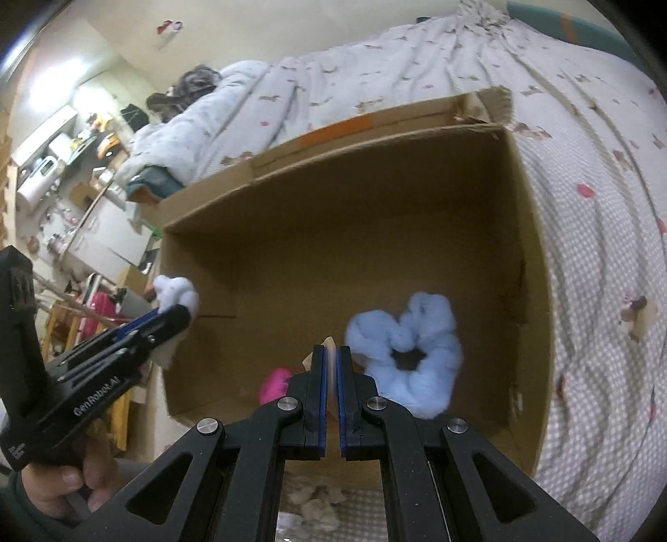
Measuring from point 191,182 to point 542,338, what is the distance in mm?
663

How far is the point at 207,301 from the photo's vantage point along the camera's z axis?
252 millimetres

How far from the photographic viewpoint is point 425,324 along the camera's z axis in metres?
0.166

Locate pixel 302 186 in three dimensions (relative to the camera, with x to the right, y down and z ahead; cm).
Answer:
(-2.0, -6.9, 16.3)

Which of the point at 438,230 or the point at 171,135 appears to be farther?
the point at 171,135

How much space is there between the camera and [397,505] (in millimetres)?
40

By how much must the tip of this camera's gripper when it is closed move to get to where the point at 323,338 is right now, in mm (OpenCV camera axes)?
(-8, 9, 105)

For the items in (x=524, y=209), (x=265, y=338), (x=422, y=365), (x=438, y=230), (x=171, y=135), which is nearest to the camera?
(x=524, y=209)

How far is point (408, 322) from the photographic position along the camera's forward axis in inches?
6.88

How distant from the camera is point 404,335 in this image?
173 millimetres

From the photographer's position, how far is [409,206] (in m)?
0.195

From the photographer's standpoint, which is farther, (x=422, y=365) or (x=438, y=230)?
(x=438, y=230)

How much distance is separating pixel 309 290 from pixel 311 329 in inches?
1.50

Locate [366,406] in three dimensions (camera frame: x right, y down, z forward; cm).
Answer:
(1.1, 3.8, 7.6)

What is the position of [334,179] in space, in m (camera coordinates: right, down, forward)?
(0.002, -0.071, 0.156)

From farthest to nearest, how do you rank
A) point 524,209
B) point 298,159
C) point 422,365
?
1. point 298,159
2. point 422,365
3. point 524,209

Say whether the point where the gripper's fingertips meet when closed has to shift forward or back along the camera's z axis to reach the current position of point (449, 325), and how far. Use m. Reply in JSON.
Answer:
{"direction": "forward", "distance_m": 0.032}

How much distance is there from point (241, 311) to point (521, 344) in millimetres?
273

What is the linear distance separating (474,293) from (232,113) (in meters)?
0.835

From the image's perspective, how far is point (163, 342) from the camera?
0.146 meters

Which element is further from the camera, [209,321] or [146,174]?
[146,174]

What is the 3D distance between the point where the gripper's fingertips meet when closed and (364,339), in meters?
0.059

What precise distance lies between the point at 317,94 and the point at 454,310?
0.753 m

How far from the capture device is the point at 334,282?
0.775ft

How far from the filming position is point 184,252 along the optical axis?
8.89 inches

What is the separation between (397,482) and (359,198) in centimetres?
17.7

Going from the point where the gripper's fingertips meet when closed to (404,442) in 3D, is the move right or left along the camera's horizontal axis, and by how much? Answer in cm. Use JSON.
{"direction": "right", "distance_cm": 1.9}
